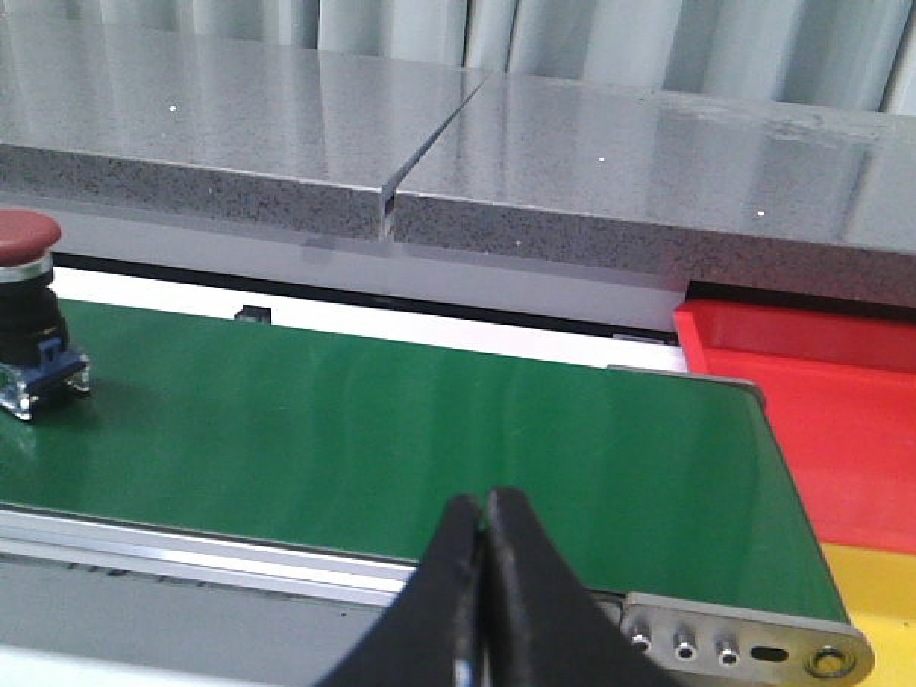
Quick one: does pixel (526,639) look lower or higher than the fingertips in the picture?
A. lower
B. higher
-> A.
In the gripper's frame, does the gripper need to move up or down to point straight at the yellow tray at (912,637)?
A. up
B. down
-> B.
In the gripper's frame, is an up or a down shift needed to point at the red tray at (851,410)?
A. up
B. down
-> B.
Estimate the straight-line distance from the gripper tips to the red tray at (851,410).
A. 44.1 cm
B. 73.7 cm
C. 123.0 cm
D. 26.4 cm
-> A.
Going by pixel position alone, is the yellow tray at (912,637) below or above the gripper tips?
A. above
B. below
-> B.
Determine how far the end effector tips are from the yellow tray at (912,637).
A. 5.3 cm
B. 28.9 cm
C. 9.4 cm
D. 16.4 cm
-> B.
